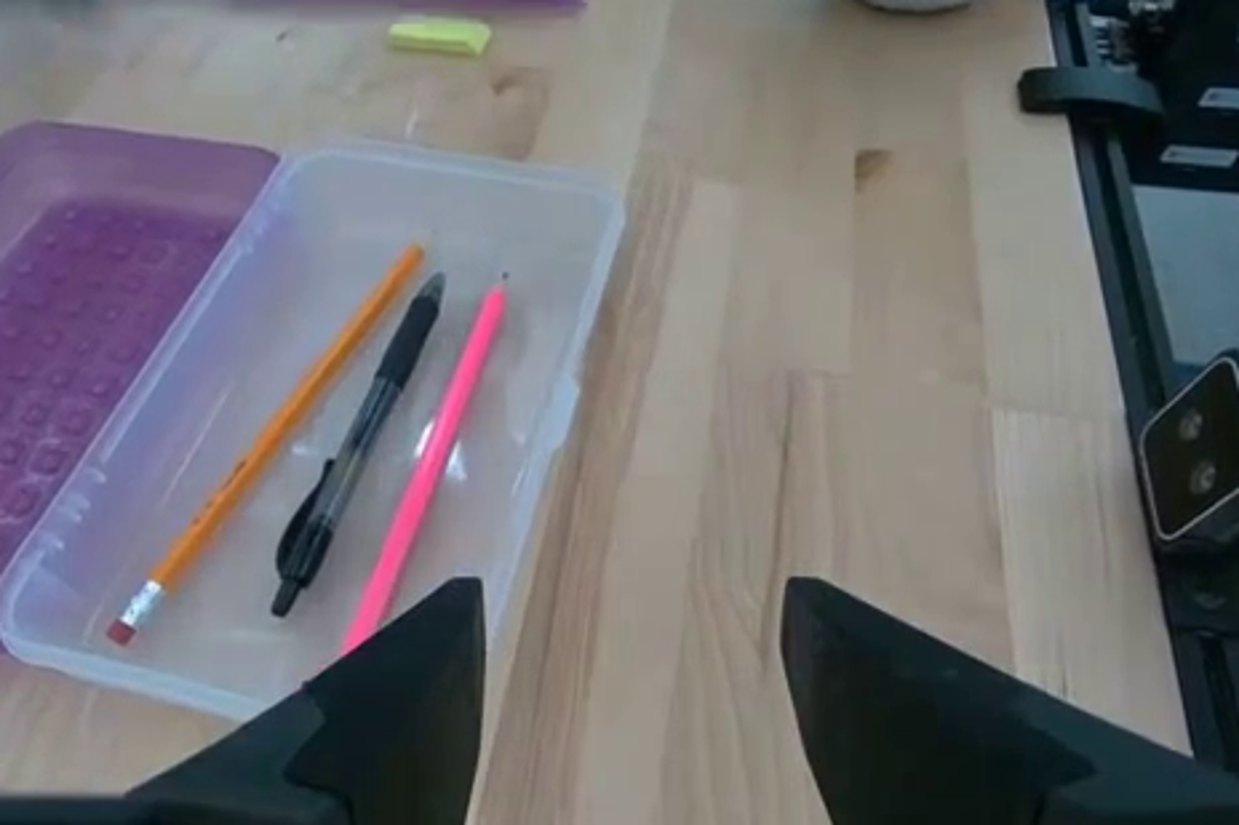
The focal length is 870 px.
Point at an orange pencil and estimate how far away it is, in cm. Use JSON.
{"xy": [198, 532], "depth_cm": 27.1}
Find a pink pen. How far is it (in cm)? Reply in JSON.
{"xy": [449, 420], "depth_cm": 29.4}
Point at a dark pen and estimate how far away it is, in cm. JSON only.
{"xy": [305, 540], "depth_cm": 26.3}
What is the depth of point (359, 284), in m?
0.338
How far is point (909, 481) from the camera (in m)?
0.279
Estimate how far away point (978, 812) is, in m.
0.066
